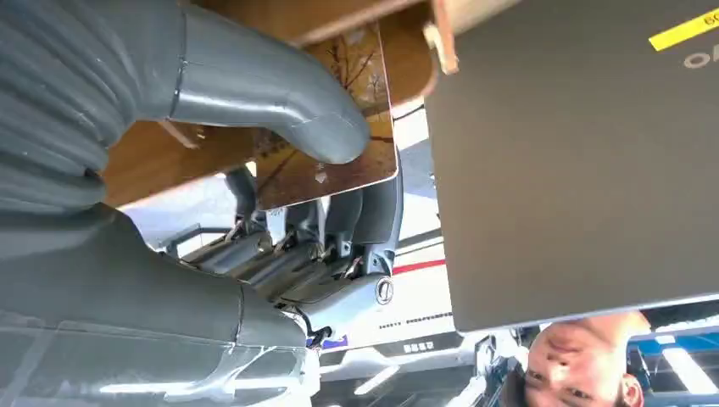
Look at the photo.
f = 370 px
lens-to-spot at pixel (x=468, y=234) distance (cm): 22.6
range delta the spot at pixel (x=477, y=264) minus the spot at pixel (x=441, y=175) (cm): -4.1
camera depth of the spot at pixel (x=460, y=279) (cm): 21.5
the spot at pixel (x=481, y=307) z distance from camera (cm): 20.2
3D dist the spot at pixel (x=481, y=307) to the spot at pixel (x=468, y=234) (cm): 4.5
